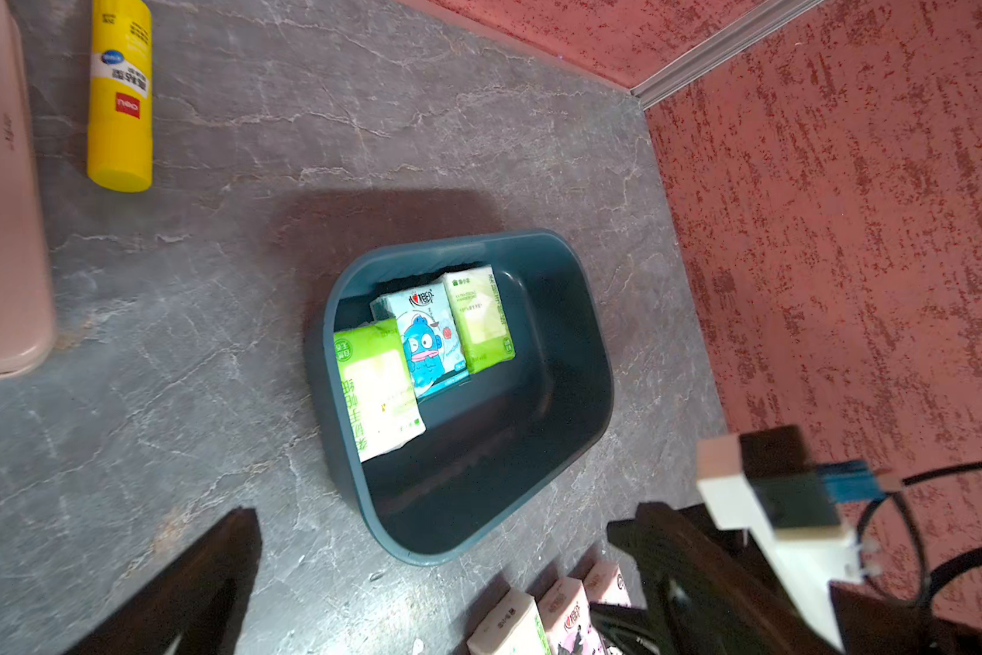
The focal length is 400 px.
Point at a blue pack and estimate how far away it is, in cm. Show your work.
Location: (419, 307)
Endpoints: (404, 291), (445, 387)
Size in the image = sqrt((445 - 404)^2 + (387 - 291)^2) = 104 px
True size ≈ 6.9 cm
Depth = focal length * true size / size in the image = 400 * 6.9 / 104 = 26.5 cm
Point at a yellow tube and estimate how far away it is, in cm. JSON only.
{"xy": [119, 155], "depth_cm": 19.1}
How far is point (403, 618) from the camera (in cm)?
25.6
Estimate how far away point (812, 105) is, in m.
0.560
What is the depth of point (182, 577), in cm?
7.1
